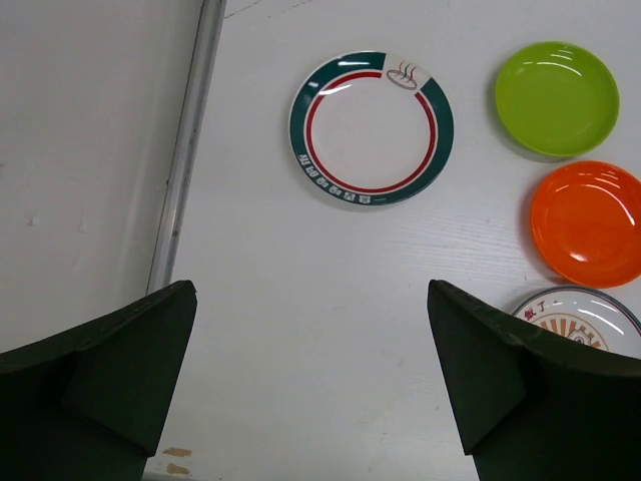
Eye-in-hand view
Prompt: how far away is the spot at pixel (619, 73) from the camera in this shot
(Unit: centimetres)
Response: Its depth is about 49.3 centimetres.

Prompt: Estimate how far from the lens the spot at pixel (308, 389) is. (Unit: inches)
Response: 17.4 inches or so.

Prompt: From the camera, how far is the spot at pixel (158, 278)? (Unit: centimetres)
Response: The spot at pixel (158, 278) sits about 46.7 centimetres away.

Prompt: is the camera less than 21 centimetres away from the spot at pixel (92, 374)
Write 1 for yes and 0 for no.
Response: 1

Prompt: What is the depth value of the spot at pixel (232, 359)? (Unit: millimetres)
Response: Around 449 millimetres.

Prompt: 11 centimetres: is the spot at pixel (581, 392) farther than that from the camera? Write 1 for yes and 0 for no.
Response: 0

